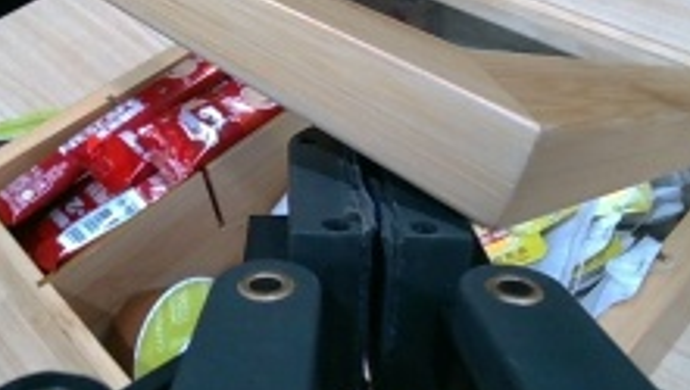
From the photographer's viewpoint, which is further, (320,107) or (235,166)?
(235,166)

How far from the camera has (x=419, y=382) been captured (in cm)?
8.6

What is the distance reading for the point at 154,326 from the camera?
23.0 cm

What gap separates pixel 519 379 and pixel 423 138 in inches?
1.26

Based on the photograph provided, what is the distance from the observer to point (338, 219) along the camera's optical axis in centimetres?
8.3

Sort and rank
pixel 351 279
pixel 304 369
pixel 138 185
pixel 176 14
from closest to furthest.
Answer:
1. pixel 304 369
2. pixel 351 279
3. pixel 176 14
4. pixel 138 185

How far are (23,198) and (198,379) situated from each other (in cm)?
22.8

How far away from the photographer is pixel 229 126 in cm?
26.0

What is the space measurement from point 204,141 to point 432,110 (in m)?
0.186

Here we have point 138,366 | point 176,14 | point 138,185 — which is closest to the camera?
point 176,14

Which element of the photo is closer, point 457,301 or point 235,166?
point 457,301

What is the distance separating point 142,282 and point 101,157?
0.051 m

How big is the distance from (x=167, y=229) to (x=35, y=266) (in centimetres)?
4.8

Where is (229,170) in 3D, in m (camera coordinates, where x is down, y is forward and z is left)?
(-0.010, 0.263, 0.045)

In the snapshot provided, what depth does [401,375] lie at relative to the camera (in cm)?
8.5

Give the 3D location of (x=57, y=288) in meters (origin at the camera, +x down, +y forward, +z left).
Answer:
(0.032, 0.229, 0.099)

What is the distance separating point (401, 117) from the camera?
0.275 feet

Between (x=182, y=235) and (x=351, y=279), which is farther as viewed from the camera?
(x=182, y=235)

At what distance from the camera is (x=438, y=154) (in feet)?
0.268

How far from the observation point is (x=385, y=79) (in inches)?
3.30

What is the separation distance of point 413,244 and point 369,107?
0.062ft

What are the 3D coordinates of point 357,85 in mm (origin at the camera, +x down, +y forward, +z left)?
(-14, 87, -1)

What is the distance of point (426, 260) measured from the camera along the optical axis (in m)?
0.080
